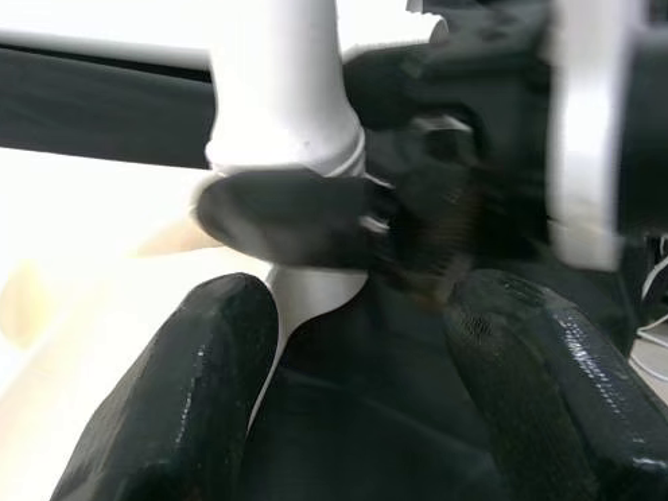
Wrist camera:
What's the straight distance from point (354, 377) over to point (447, 68) in centimetres?
=> 9.4
Can you tell how far point (447, 68) is from the camera in centimetres?
=> 12.5
Point (614, 240) is how far from point (559, 478) in centimetres?
=> 6.7
What distance is point (354, 377) from the camera at in centimetres?
=> 17.0
Checking: how far is point (299, 381) from my camera right now in centimetres?
=> 17.0
At what distance from the camera does point (356, 208) appear in centimetres?
=> 12.2
Which one is farther, camera-wise: point (276, 198) or point (559, 478)?
=> point (276, 198)
